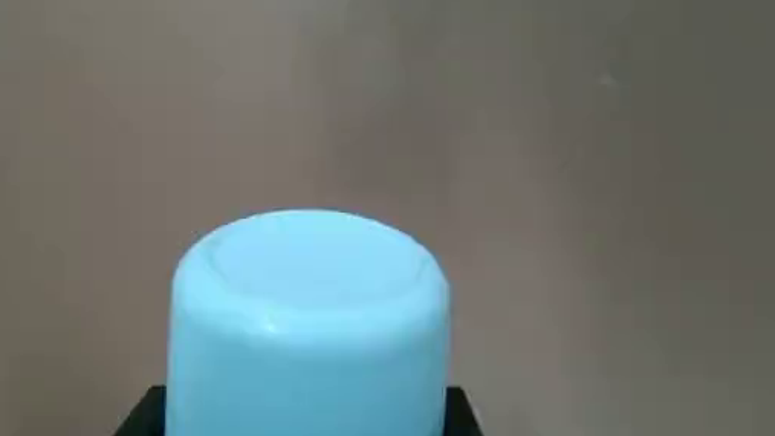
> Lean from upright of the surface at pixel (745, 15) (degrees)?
90°
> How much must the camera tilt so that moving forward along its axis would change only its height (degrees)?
6°
